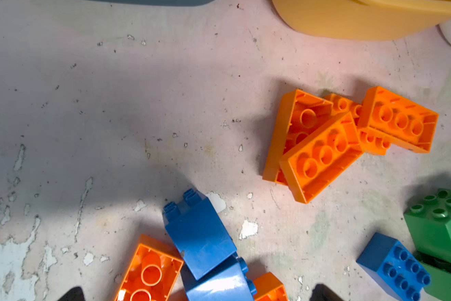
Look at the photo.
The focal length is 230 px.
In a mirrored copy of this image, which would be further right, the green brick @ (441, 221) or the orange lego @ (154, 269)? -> The orange lego
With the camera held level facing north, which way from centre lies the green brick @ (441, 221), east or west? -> East
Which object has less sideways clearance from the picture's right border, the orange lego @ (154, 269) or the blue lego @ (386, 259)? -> The blue lego
